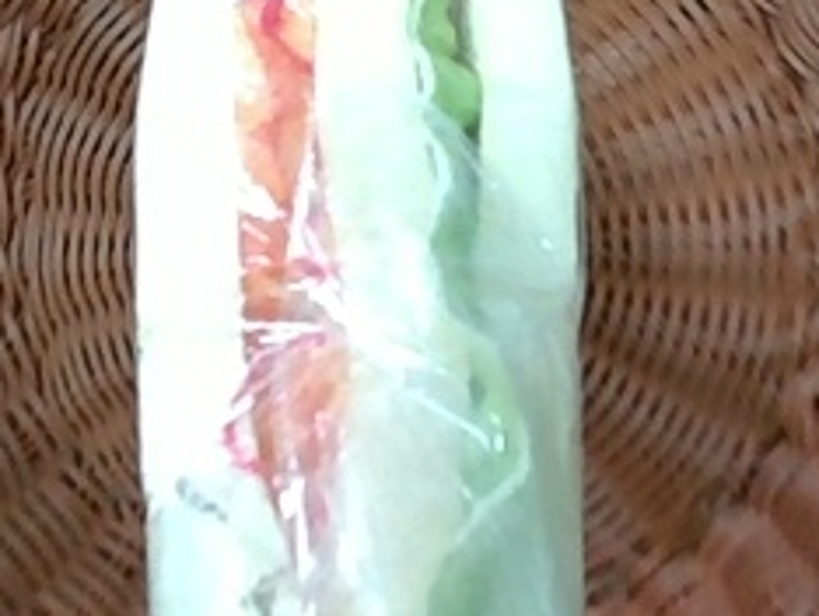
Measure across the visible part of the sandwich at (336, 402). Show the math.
Real span ≈ 4.2 cm
Edge pixels: (138, 402), (579, 402)
Span in the image = 579 − 138 = 441 px
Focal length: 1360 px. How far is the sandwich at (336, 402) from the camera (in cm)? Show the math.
Distance = focal length × real span ÷ span in the image = 1360 × 4.2 ÷ 441 = 13.0 cm
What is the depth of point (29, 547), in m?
0.358
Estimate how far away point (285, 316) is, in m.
0.129
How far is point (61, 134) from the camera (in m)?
0.370
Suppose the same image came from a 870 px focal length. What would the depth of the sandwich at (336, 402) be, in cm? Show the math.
Distance = focal length × real span ÷ span in the image = 870 × 4.2 ÷ 441 = 8.3 cm
